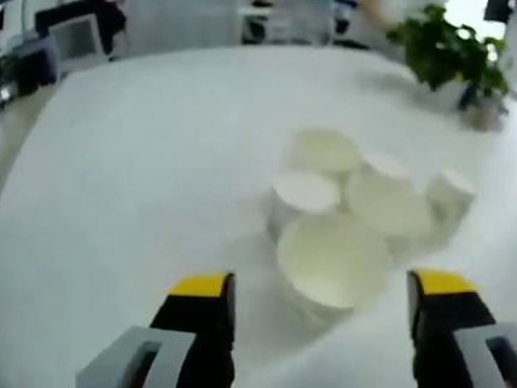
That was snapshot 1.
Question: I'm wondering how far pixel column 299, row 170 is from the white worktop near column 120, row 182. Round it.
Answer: about 24 cm

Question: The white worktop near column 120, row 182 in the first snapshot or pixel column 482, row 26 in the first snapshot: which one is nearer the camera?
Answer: the white worktop near column 120, row 182 in the first snapshot

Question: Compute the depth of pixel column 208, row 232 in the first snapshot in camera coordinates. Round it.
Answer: about 27 cm

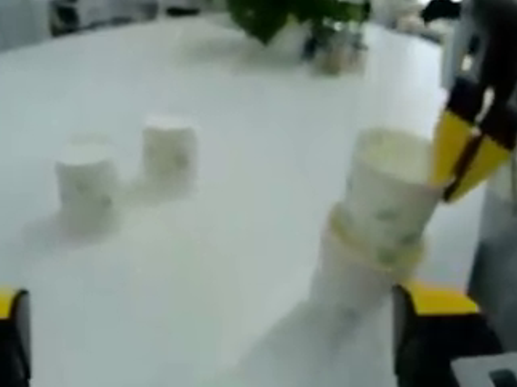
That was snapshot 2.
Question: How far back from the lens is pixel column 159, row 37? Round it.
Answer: about 95 cm

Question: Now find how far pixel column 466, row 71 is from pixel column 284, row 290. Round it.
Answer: about 22 cm

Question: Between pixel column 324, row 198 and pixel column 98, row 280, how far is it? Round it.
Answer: about 27 cm

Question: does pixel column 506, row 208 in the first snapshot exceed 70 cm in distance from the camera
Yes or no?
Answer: no

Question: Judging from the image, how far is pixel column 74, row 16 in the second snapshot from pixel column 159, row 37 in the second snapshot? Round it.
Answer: about 183 cm

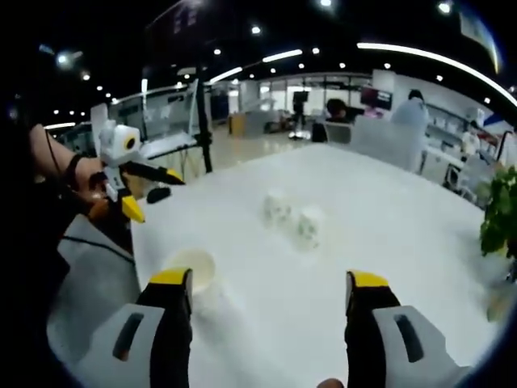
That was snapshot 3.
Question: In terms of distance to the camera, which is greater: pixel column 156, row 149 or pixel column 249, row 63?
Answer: pixel column 249, row 63

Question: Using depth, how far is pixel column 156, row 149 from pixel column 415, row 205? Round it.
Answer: about 103 cm

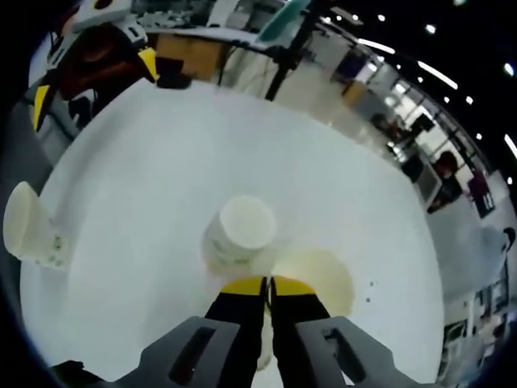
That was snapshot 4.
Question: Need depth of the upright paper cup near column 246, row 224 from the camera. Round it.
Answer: about 14 cm

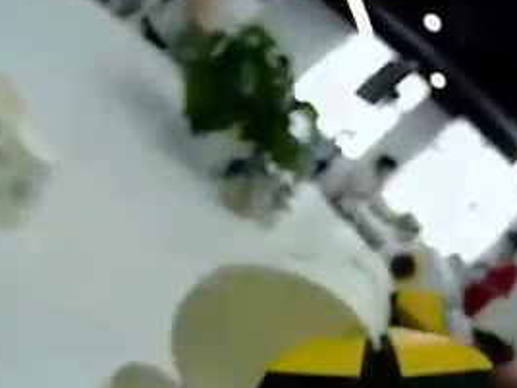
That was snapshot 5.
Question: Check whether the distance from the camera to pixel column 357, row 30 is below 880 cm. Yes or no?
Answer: yes

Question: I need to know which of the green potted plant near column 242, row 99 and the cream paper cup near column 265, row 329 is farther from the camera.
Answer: the green potted plant

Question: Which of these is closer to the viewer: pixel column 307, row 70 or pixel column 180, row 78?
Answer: pixel column 180, row 78

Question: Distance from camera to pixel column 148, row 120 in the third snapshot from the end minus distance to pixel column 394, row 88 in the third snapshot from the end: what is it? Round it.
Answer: about 127 cm

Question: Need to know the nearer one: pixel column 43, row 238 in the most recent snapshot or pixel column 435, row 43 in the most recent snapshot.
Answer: pixel column 43, row 238 in the most recent snapshot

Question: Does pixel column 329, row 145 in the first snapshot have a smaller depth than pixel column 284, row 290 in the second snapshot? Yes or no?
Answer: yes

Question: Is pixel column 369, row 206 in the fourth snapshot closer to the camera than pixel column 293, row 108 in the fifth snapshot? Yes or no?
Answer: yes

